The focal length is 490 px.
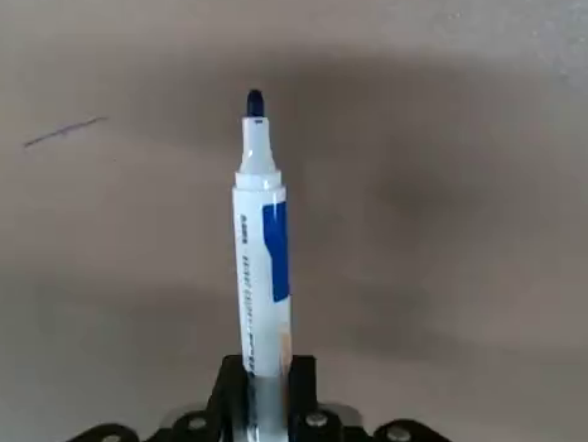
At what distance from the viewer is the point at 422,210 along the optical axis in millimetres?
172

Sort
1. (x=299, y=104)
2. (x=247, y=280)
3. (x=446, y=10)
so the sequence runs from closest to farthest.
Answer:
(x=247, y=280)
(x=446, y=10)
(x=299, y=104)

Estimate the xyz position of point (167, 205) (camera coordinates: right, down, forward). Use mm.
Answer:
(-51, -6, 198)

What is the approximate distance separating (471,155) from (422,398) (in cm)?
9.7

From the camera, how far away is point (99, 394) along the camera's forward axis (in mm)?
239

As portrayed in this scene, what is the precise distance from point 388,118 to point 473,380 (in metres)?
0.104

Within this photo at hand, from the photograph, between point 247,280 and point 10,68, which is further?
point 10,68

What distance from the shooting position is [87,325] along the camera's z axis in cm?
22.8

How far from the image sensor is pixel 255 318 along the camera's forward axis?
5.21 inches

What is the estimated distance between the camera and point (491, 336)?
0.588 feet

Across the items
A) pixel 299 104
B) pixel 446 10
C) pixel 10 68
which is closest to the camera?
pixel 446 10

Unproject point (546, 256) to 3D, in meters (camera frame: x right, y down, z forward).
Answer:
(0.087, 0.012, 0.166)

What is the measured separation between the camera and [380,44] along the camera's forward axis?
0.524 ft

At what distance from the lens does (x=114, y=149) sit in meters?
0.197

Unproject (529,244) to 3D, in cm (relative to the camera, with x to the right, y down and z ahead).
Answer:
(8.1, 0.8, 16.6)

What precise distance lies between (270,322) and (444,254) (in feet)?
0.247

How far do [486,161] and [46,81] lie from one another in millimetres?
173

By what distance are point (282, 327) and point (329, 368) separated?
7.6 cm

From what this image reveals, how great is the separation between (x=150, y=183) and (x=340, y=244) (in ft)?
0.262

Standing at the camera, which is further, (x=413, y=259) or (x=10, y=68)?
(x=10, y=68)

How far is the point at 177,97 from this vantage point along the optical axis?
0.603ft

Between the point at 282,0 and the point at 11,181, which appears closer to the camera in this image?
the point at 282,0

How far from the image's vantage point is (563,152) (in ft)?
0.508
